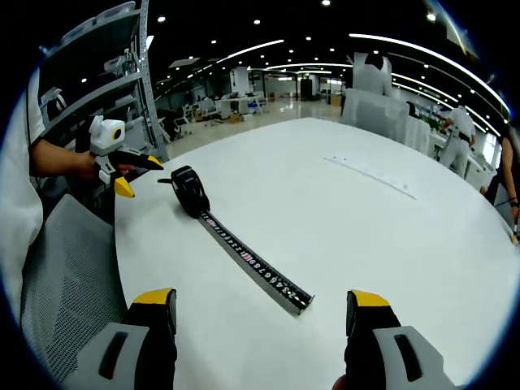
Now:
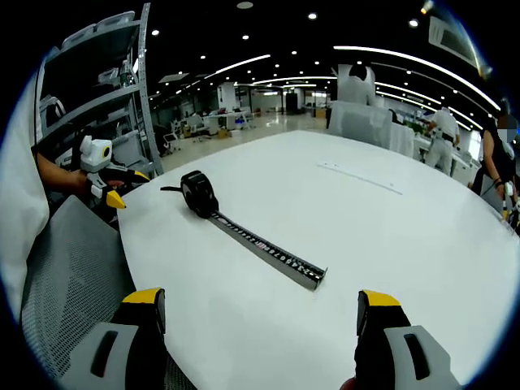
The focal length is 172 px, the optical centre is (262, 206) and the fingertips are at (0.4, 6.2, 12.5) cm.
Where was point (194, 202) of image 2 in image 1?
[183, 201]
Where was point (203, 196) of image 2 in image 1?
[191, 195]
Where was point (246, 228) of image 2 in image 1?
[234, 234]
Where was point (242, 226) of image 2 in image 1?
[230, 230]
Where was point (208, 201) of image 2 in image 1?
[197, 199]
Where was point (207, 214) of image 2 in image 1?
[197, 214]
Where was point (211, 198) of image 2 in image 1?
[201, 196]
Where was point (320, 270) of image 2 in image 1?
[307, 296]
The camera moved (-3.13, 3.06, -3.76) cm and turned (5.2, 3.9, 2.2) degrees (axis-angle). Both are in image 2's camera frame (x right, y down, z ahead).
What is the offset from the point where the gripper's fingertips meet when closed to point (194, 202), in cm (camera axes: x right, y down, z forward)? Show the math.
Match in image 1: (183, 201)
Lens distortion: small
Corrected for the turn = (183, 201) rotated by (-5.2, -3.9, -2.2) degrees = (168, 220)
Shift in x = 168 - 194 = -26 px
Pixels from centre = 168 - 262 = -94 px
Depth = (focal length * move right - pixels from centre * move ahead) / shift = (172 * (-3.13) - (-94) * (-3.76)) / (-26) = (-538.36 - 353.44) / (-26) = -891.8 / (-26) = 34.3 cm
Right of the camera ≈ -14.2 cm
Down from the camera ≈ -0.7 cm
From the fingertips = (right, down, depth) - fingertips = (-14.2, -0.7, 34.3) - (0.4, 6.2, 12.5) = (-14.6, -6.9, 21.8) cm
Would the fingertips close on that exact spot? no
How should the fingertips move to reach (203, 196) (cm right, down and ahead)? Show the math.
Match in image 1: (191, 195)
Lens distortion: small
Corrected for the turn = (191, 195) rotated by (-5.2, -3.9, -2.2) degrees = (177, 214)
Shift in x = 177 - 203 = -26 px
Pixels from centre = 177 - 262 = -85 px
Depth = (focal length * move right - pixels from centre * move ahead) / shift = (172 * (-3.13) - (-85) * (-3.76)) / (-26) = (-538.36 - 319.6) / (-26) = -857.96 / (-26) = 33.0 cm
Right of the camera ≈ -11.7 cm
Down from the camera ≈ -2.0 cm
From the fingertips = (right, down, depth) - fingertips = (-11.7, -2.0, 33.0) - (0.4, 6.2, 12.5) = (-12.1, -8.2, 20.5) cm
Would the fingertips close on that exact spot? no
